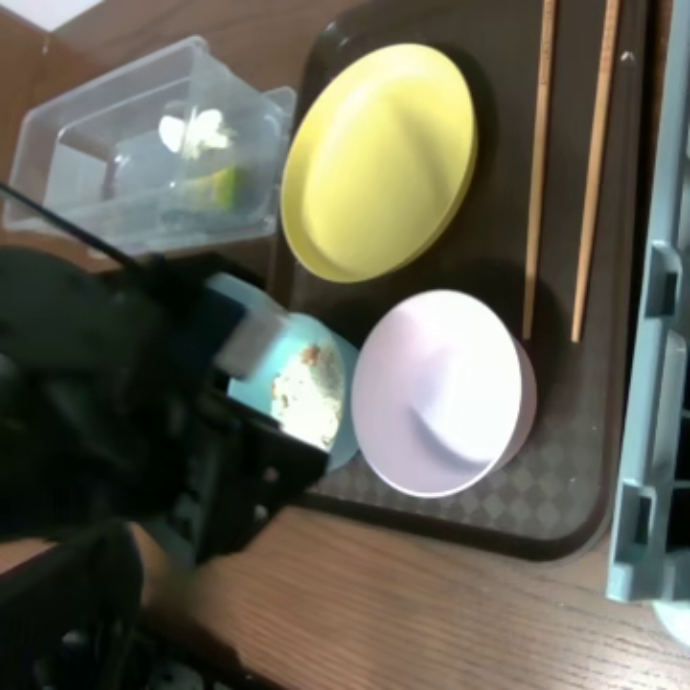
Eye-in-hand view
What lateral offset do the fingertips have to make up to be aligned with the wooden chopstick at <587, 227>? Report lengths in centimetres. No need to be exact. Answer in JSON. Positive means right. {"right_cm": 9}
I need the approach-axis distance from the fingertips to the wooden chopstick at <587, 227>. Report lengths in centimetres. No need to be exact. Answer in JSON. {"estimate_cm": 29}
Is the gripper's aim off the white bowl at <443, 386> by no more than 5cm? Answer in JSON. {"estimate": false}
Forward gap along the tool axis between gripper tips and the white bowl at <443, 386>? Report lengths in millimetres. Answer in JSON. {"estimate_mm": 278}
